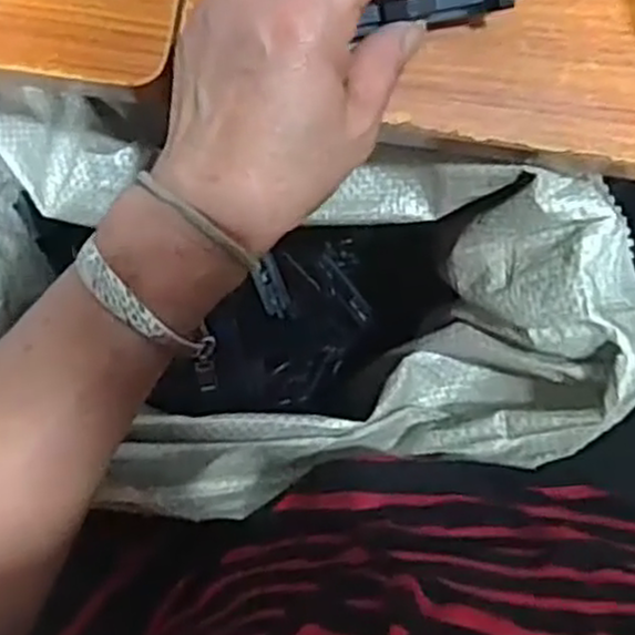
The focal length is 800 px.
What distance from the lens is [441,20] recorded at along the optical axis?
0.320 m

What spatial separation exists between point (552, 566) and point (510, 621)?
0.046 metres

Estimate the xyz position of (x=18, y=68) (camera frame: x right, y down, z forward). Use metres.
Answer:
(-0.133, -0.110, 0.332)

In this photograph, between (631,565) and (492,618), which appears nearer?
(492,618)

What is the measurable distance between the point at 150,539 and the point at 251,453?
0.258 feet

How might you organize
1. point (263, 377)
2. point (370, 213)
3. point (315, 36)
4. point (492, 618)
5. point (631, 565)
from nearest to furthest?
point (315, 36) → point (492, 618) → point (631, 565) → point (370, 213) → point (263, 377)

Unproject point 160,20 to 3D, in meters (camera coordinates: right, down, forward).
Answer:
(-0.070, -0.132, 0.335)

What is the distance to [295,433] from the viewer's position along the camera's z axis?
43.3cm

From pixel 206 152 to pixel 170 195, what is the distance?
20mm

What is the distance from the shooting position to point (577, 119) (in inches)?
13.40

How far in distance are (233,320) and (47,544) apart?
0.290 meters

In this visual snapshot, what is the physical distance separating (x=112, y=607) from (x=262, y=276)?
24.0 cm

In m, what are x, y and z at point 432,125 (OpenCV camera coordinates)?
(0.048, -0.082, 0.338)

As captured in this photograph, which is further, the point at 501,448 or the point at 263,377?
the point at 263,377

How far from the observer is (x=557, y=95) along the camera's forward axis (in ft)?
1.111

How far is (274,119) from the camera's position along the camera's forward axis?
26.8 centimetres

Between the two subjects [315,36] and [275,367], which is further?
[275,367]

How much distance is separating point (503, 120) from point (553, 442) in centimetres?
18.1

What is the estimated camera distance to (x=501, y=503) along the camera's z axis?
0.392m

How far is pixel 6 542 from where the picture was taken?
28.8cm

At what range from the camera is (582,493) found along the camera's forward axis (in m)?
0.405

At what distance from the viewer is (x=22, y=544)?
29.1 cm

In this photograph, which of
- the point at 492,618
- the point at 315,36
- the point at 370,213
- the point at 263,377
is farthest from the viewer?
the point at 263,377
